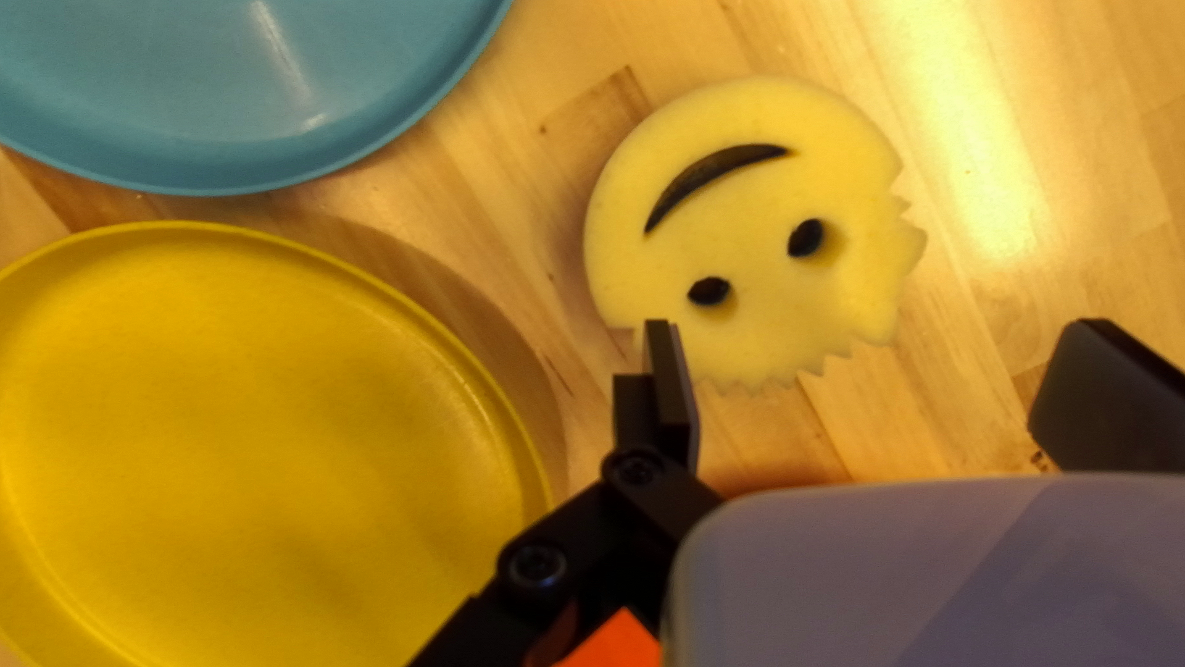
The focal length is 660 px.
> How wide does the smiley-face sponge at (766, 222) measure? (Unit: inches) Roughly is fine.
Approximately 4 inches
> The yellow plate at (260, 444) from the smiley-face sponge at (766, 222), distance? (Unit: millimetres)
Approximately 217 millimetres
